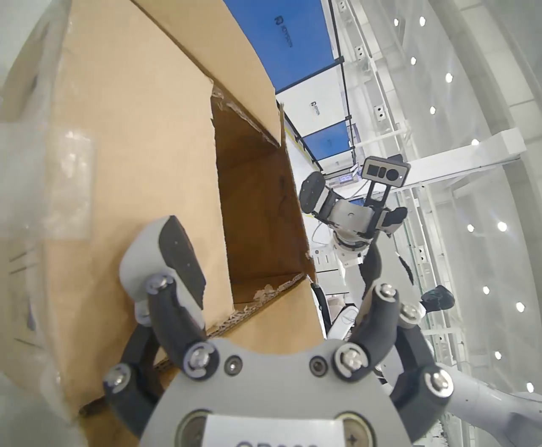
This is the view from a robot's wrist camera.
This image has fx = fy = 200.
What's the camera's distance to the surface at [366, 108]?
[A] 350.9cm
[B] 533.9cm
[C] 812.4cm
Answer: B
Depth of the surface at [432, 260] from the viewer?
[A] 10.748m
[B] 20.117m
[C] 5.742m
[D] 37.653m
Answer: C
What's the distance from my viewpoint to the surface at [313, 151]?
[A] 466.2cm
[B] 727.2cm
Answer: A
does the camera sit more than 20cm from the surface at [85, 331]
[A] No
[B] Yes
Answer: A
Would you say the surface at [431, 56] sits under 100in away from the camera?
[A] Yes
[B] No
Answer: B
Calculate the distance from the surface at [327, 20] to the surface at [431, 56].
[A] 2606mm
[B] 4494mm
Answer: B
